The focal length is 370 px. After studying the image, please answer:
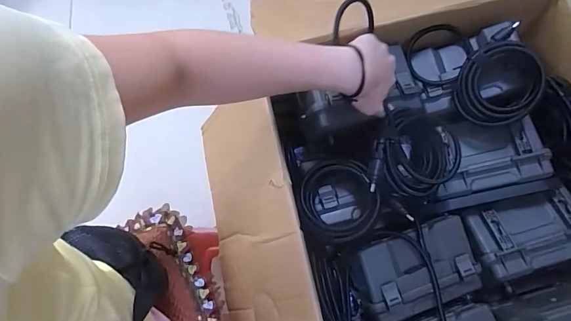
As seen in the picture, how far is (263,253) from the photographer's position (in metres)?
0.50

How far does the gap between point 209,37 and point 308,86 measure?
11.2 centimetres

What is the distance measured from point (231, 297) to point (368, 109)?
1.159 ft

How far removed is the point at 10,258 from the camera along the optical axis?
16.1cm

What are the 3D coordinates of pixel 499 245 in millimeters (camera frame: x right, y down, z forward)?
(299, 120, 517)

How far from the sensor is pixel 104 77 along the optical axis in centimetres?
20.7

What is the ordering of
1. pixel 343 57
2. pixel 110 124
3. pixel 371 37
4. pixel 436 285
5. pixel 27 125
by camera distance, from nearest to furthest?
pixel 27 125 < pixel 110 124 < pixel 343 57 < pixel 371 37 < pixel 436 285

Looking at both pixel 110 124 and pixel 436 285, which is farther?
pixel 436 285

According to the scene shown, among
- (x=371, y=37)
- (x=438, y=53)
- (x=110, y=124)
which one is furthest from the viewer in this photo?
(x=438, y=53)

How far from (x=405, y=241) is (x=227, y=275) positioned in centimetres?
27.6

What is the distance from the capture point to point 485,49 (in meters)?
0.52

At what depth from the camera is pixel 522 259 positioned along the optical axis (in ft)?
1.66

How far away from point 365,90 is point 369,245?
0.728 ft

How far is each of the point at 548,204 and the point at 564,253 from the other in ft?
0.23

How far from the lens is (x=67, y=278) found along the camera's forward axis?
1.009ft

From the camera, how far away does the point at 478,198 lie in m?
0.53

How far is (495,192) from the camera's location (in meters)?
0.53

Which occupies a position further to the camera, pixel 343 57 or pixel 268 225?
pixel 268 225

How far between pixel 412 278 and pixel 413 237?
0.06 metres

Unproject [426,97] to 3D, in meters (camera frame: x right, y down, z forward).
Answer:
(0.214, -0.095, 0.561)

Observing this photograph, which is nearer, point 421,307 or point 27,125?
point 27,125

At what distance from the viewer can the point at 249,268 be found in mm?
534

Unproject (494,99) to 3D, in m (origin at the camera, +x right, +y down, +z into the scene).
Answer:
(0.307, -0.090, 0.543)
